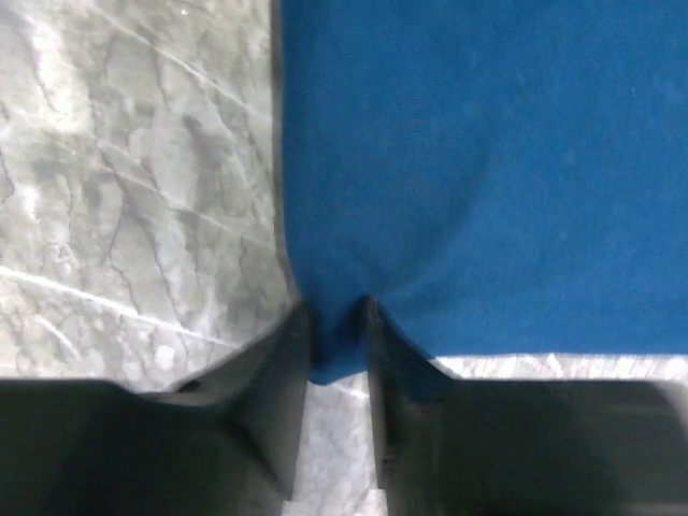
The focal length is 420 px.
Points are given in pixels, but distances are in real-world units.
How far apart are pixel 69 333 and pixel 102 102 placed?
74 mm

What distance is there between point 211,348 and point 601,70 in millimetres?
160

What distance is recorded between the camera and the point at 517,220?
0.492 feet

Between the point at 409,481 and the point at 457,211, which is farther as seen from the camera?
the point at 457,211

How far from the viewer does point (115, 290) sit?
132 millimetres

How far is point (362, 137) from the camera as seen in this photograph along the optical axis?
12.8cm

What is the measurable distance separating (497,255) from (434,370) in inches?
3.14

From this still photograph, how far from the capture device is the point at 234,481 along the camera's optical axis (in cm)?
6.2

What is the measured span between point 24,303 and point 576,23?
0.188 meters

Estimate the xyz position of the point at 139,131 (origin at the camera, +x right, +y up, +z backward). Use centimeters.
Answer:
(-5.9, 3.4, -11.6)

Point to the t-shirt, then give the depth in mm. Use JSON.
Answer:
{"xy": [484, 162], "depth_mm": 138}

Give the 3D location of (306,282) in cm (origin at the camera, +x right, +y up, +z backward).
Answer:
(-1.5, -0.9, -14.4)

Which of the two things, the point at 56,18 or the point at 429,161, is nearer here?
the point at 56,18

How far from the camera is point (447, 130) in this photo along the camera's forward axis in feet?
0.433

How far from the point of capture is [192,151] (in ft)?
0.398

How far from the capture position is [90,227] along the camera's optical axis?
0.403ft

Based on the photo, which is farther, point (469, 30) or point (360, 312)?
point (360, 312)

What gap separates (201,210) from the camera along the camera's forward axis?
0.128 meters
